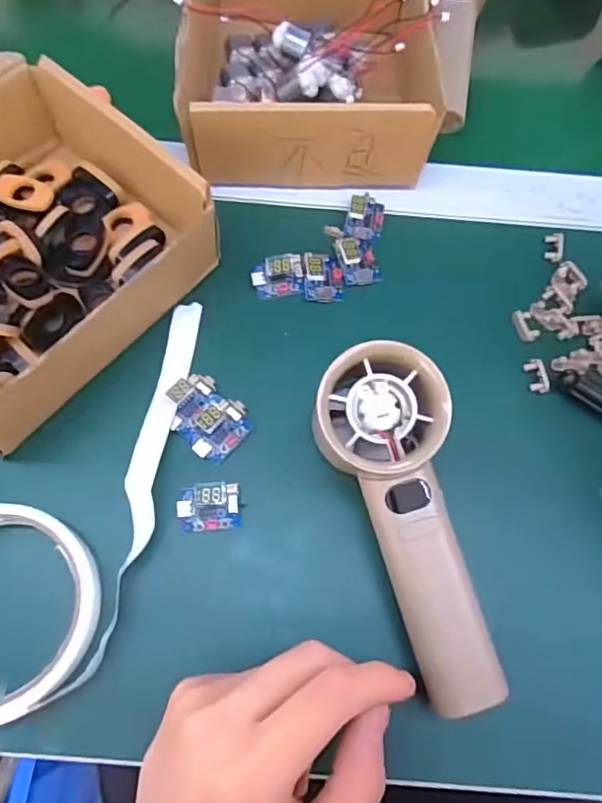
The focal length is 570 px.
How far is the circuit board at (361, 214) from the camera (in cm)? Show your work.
Edges: (368, 193), (357, 238)
True size ~ 2.8 cm
Size in the image = sqrt((368 - 357)**2 + (238 - 193)**2) = 46 px
Distance from the camera = focal length * true size / size in the image = 570 * 2.8 / 46 = 34.7 cm
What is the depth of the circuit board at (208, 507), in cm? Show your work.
Edges: (175, 507), (240, 507)
True size ~ 3.2 cm
Size in the image = 240 - 175 = 65 px
Distance from the camera = focal length * true size / size in the image = 570 * 3.2 / 65 = 28.1 cm
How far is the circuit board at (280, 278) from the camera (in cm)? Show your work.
Edges: (250, 275), (304, 276)
True size ~ 3.1 cm
Size in the image = sqrt((304 - 250)**2 + (276 - 275)**2) = 54 px
Distance from the camera = focal length * true size / size in the image = 570 * 3.1 / 54 = 32.7 cm
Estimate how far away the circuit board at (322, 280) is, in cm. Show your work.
Edges: (322, 253), (322, 303)
True size ~ 2.8 cm
Size in the image = 303 - 253 = 50 px
Distance from the camera = focal length * true size / size in the image = 570 * 2.8 / 50 = 31.9 cm
